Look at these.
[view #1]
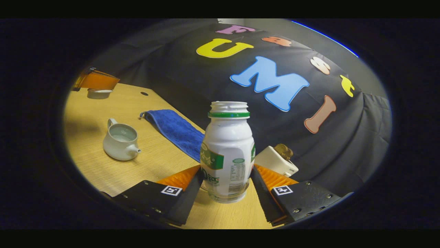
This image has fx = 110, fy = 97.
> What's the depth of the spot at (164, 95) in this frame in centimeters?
Approximately 66.9 cm.
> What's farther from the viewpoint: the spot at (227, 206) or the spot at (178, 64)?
The spot at (178, 64).
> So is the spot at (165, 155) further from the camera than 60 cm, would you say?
No.
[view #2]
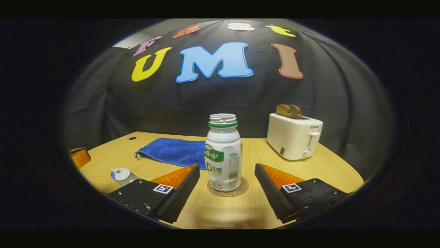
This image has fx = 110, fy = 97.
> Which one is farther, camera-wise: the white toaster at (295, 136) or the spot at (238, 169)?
The white toaster at (295, 136).
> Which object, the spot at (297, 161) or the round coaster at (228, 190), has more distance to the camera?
The spot at (297, 161).
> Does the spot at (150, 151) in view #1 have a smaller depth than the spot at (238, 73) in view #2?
Yes.
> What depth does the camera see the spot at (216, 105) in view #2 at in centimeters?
Approximately 49.1 cm.
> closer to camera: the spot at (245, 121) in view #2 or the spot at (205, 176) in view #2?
The spot at (205, 176) in view #2.
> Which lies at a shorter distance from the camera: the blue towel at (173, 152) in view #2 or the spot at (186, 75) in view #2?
The blue towel at (173, 152) in view #2.
